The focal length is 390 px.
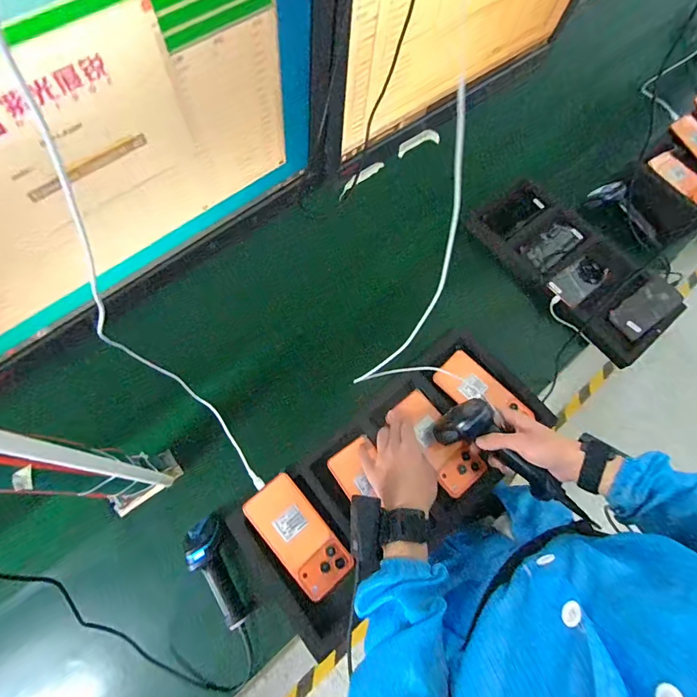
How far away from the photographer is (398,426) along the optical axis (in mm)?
586

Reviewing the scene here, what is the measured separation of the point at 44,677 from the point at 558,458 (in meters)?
1.289

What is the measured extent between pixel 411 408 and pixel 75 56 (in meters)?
0.554

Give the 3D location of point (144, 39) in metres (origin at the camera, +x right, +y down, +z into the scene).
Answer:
(-0.105, -0.160, 0.201)

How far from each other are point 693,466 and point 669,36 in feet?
4.557

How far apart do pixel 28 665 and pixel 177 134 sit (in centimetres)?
127.5

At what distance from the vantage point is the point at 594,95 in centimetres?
94.2

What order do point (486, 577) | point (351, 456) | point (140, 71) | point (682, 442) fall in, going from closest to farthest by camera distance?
point (140, 71) < point (486, 577) < point (351, 456) < point (682, 442)

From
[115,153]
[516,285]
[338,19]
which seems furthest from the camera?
[516,285]

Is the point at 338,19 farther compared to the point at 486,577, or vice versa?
the point at 486,577

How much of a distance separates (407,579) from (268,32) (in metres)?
0.477

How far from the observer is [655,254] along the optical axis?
912mm

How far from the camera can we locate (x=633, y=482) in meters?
0.418

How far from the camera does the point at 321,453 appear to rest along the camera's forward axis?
1.955 ft

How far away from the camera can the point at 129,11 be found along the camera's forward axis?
0.613ft

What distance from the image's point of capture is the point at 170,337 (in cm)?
54.0

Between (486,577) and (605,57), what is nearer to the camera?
(486,577)

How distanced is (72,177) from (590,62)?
1.133 meters

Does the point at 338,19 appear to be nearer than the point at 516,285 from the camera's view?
Yes

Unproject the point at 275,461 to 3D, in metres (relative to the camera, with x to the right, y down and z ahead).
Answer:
(-0.108, 0.168, 0.578)

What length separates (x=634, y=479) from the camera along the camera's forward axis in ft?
1.380

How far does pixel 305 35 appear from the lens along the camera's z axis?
264 mm

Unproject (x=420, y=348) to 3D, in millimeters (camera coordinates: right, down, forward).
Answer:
(123, 0, 659)
